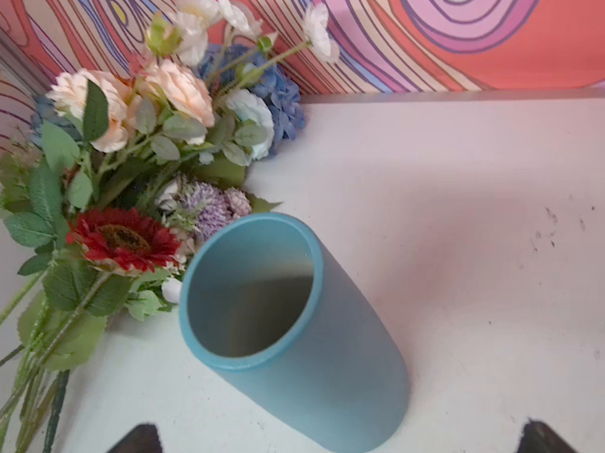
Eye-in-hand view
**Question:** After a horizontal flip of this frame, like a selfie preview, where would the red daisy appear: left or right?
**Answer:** right

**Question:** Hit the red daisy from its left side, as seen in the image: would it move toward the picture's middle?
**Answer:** yes

